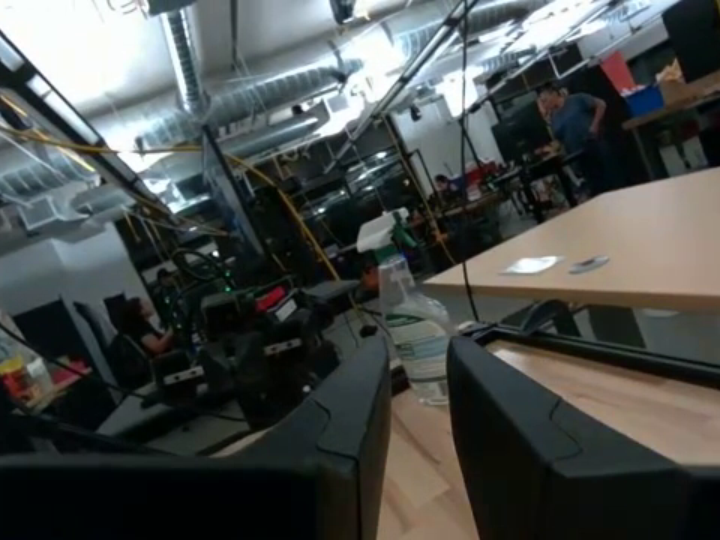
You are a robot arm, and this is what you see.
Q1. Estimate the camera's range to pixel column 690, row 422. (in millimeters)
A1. approximately 423mm

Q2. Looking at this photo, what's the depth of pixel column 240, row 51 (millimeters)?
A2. approximately 4373mm

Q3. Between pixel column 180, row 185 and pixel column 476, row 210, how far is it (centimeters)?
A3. approximately 298.1cm

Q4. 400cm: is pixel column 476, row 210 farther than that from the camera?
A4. yes

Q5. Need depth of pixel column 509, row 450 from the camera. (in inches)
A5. approximately 2.9in

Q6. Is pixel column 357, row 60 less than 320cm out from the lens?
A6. no

